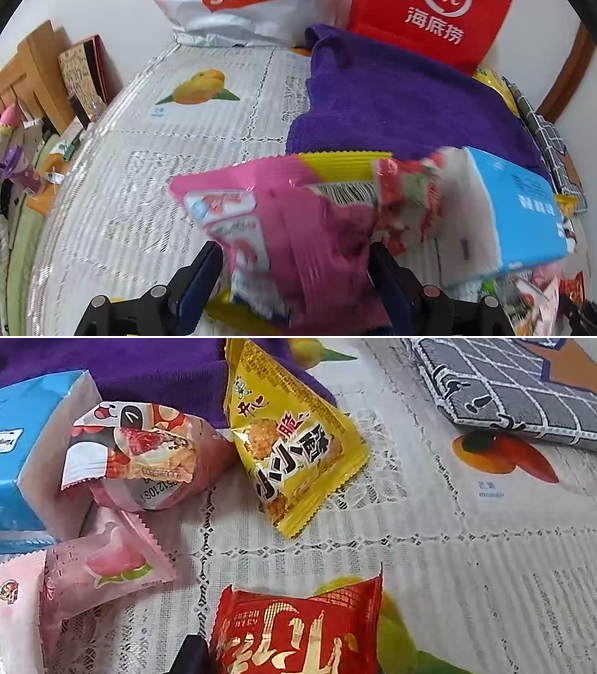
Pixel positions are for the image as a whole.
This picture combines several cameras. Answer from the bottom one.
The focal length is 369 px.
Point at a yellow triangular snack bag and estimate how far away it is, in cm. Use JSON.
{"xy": [294, 445], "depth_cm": 15.6}
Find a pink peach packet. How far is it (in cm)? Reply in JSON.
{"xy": [103, 565], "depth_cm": 12.7}
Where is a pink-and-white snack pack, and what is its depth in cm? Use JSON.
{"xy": [145, 457], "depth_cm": 11.6}
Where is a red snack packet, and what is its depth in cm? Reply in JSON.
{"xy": [297, 654], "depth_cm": 9.1}
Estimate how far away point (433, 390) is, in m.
0.222
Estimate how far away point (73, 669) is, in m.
0.126
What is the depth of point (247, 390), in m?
0.147
